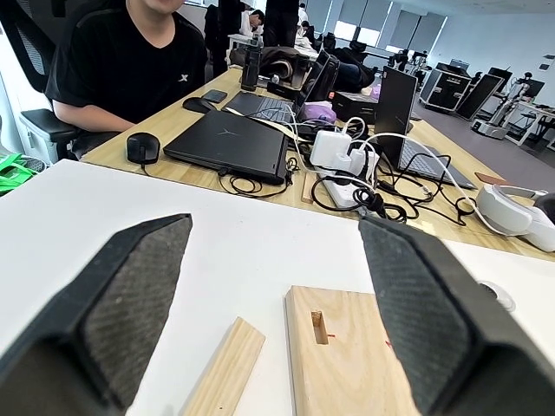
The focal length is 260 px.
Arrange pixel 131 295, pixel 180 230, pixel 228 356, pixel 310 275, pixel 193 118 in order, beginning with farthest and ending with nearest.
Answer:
pixel 193 118, pixel 310 275, pixel 228 356, pixel 180 230, pixel 131 295

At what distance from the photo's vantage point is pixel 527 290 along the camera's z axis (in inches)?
17.13

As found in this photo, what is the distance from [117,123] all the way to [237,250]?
2.346 ft

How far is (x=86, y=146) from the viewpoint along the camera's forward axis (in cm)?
86.3

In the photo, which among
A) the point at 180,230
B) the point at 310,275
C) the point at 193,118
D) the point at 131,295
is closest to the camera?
the point at 131,295

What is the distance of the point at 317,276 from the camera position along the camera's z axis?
0.363 meters

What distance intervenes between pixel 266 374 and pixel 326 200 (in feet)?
1.209

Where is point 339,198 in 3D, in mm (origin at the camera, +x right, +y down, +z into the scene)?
(129, -35, 530)

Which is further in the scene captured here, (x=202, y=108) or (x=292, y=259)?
(x=202, y=108)

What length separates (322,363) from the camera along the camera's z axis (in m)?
0.247

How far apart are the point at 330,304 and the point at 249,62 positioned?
1.154 m

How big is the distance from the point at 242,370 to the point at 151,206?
27.8cm

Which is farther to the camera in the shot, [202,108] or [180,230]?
[202,108]

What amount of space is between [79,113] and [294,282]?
84.9 cm

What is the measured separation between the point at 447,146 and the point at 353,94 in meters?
0.466

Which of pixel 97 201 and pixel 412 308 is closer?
pixel 412 308

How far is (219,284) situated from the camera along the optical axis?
1.046ft

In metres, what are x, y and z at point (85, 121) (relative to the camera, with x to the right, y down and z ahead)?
(-0.581, -0.284, 0.806)

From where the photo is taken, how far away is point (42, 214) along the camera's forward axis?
346 millimetres

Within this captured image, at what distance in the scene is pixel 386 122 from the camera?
858 millimetres

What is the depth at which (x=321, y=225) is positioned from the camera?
459 millimetres

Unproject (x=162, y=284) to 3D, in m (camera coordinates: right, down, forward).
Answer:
(-0.033, 0.021, 0.078)

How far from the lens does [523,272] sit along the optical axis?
47.5 cm
